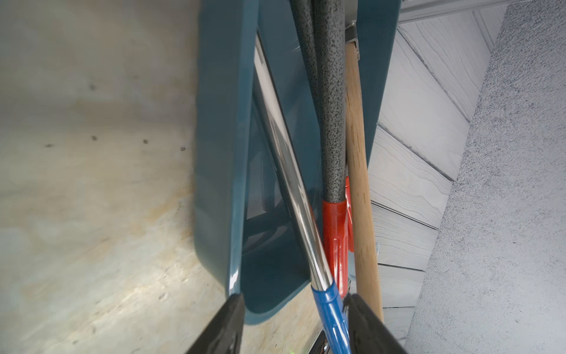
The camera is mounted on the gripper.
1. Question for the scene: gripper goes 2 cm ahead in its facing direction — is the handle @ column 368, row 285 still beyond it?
yes
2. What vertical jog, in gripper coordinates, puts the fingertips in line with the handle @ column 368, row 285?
down by 4.7 cm
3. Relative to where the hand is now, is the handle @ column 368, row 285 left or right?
right
